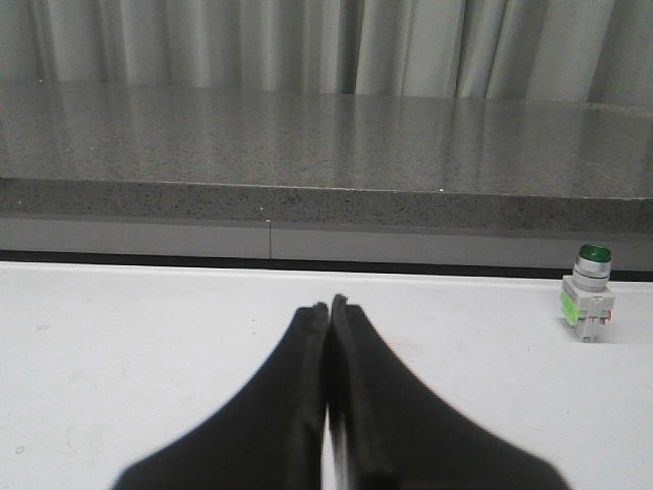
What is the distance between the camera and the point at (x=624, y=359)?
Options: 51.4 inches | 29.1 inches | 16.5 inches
16.5 inches
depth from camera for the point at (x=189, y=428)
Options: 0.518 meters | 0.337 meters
0.337 meters
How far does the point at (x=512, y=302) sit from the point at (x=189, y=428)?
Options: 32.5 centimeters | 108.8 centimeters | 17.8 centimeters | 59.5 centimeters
32.5 centimeters
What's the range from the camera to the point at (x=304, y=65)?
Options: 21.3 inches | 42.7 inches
42.7 inches
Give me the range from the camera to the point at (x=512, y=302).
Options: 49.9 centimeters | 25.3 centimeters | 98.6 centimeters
49.9 centimeters
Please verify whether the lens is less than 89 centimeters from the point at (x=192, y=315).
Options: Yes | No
Yes
